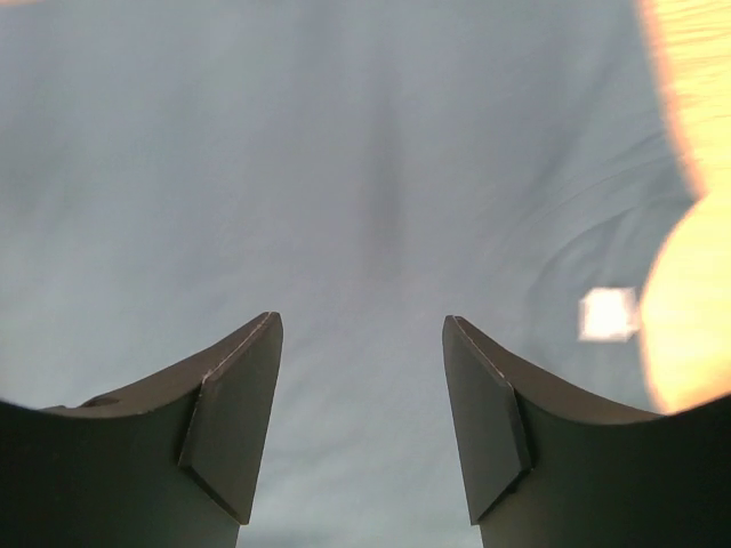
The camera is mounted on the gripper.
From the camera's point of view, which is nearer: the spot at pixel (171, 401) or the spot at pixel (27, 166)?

The spot at pixel (171, 401)

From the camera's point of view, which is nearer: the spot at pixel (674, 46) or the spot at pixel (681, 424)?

The spot at pixel (681, 424)

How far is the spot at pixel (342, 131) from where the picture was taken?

Approx. 0.287 meters

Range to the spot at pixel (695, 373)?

Approx. 0.269 meters

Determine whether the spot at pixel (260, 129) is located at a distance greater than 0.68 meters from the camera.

No

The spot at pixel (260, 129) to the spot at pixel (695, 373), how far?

Approx. 0.314 meters

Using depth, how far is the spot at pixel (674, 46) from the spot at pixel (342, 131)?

Approx. 0.193 meters

